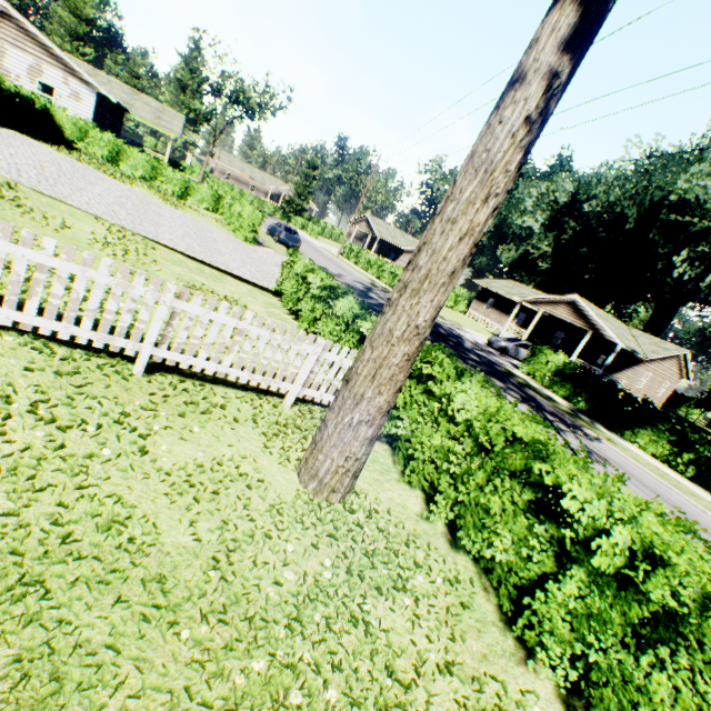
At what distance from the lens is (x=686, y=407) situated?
5916 centimetres

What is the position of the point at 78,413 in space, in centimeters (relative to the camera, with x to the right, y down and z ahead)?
(-309, 65, 397)

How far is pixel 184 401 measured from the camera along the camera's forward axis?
5.26 metres

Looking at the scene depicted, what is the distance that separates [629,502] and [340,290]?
8033 mm

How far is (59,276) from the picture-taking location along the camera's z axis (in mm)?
4340

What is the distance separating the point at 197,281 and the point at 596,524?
427 inches

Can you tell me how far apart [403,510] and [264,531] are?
2.38 meters

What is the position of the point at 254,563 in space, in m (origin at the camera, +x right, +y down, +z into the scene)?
(-1.00, 2.07, 3.54)

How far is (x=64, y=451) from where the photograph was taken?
11.7 feet

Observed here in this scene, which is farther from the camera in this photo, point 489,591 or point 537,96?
point 489,591

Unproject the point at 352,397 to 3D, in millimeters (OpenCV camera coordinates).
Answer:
(-35, 526, 4492)

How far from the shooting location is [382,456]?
660 centimetres

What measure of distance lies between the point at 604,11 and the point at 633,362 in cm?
3539

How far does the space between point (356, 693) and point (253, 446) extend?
3076mm

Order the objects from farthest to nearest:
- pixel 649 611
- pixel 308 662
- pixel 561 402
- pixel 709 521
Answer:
1. pixel 561 402
2. pixel 709 521
3. pixel 649 611
4. pixel 308 662

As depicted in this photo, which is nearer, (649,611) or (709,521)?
(649,611)

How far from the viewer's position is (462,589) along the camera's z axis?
454 centimetres

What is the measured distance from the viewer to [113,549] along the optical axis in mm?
2996

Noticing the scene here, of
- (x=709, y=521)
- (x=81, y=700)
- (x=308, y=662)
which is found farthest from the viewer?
(x=709, y=521)

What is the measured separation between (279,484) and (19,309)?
4.41m

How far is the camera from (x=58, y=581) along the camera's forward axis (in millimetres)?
2635

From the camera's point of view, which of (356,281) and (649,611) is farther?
(356,281)

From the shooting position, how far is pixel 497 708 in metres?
3.34
